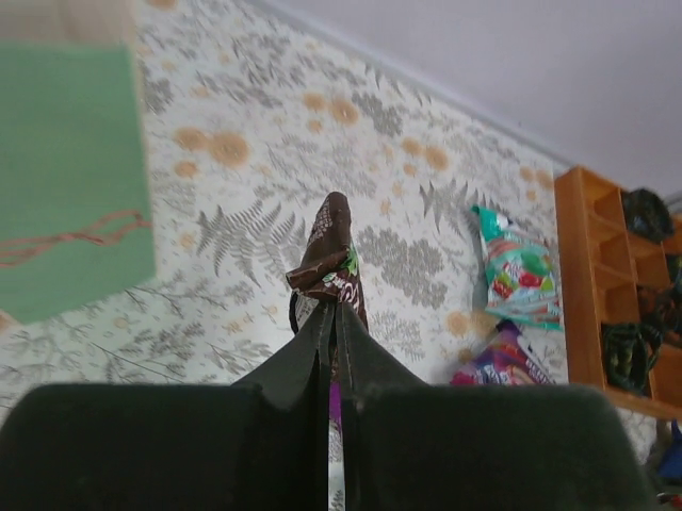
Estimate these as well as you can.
What's the additional depth of the point at (383, 66) compared with the point at (95, 168)? I need it in m. Just the number.
0.414
For this photo, is the point at (27, 295) or the point at (537, 362) closer to the camera?
point at (27, 295)
In this image, is the point at (144, 60) over 0.33 m away from the camera?
Yes
How far off is the point at (144, 60) from the point at (383, 66)? I need it in m. Just the number.
0.329
Give me the depth of the point at (486, 326). I need it in m. Just the number.
0.514
Looking at this photo, what's the depth of the point at (556, 409)? I need it in m. Just the number.
0.033
Can you measure the point at (27, 295) to the point at (95, 168)? I need it in m. Just the number.
0.142
